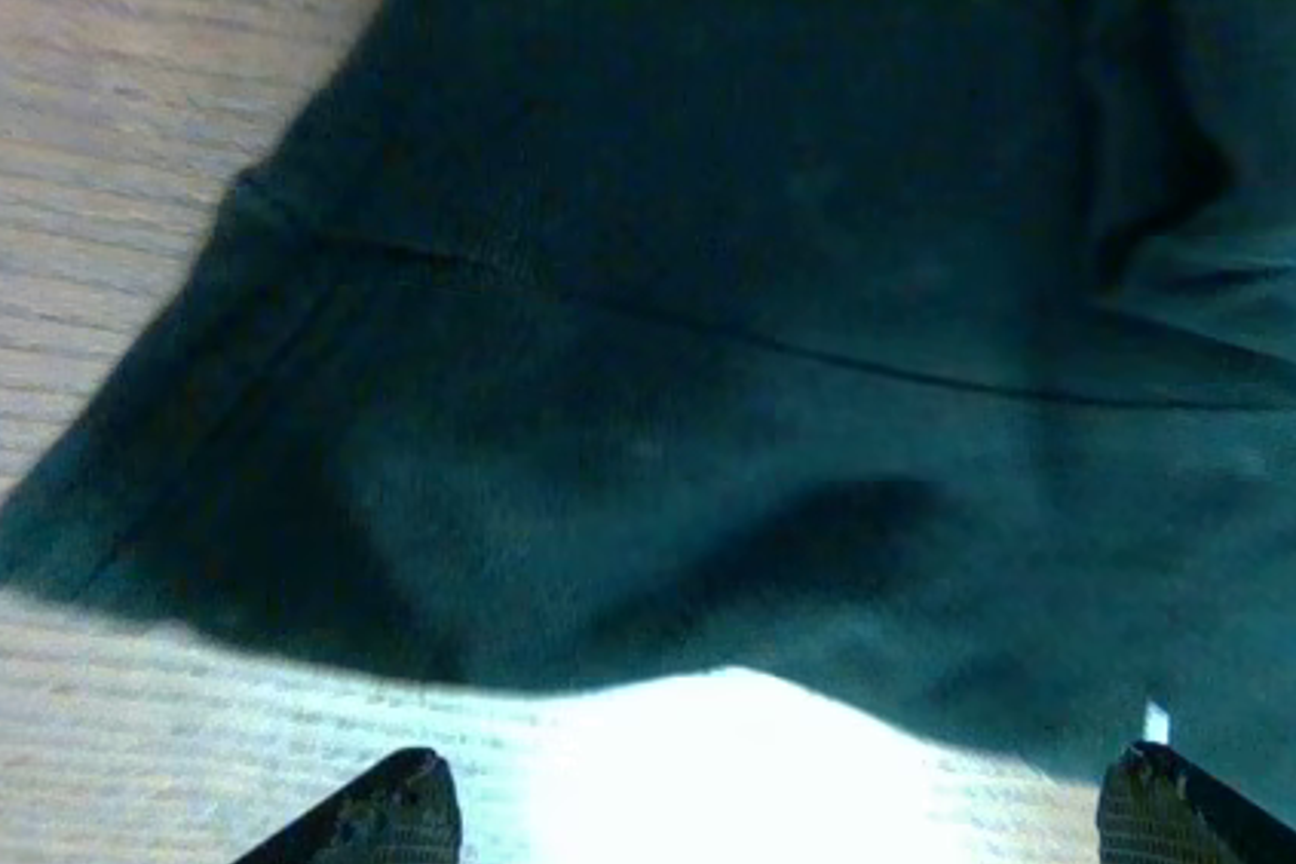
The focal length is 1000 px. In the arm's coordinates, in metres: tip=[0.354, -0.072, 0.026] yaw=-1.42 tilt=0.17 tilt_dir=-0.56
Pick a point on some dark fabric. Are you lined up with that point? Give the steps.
Dark fabric: at (1003, 310)
Where the gripper would land: (744, 616)
Error right in the picture ≈ 0.031 m
Error up in the picture ≈ 0.040 m
Picture right, in the arm's axes = (cos(yaw), sin(yaw)) = (cos(-1.42), sin(-1.42)) = (0.150, -0.989)
Picture up, in the arm's axes = (-sin(yaw), cos(yaw)) = (0.989, 0.150)
Move = error right × picture right + error up × picture up = 0.031 × (0.150, -0.989) + 0.040 × (0.989, 0.150) = (0.044, -0.025) m
Goal = tip + move = (0.354, -0.072) + (0.044, -0.025) = (0.398, -0.097) m
Length of the move = √(0.044² + (-0.025)²) = 0.051 m
Lined up (within 0.02 m)? 0.051 ≥ 0.02, so no
